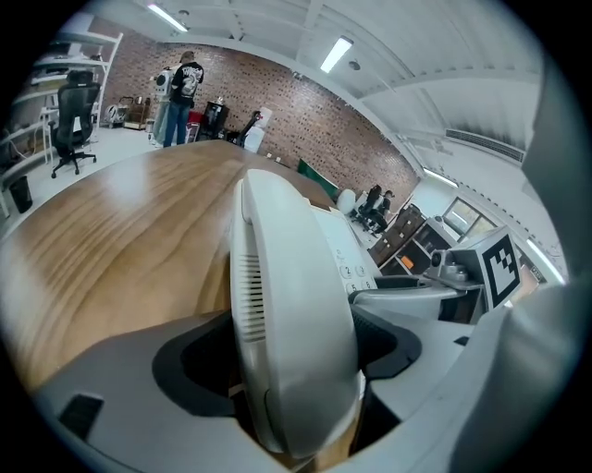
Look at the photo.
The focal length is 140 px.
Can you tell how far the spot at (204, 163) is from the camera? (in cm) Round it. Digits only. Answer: 29
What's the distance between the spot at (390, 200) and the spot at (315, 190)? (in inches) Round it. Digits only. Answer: 136
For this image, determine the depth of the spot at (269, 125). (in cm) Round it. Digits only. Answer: 259
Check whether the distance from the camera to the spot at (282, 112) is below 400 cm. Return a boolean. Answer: True
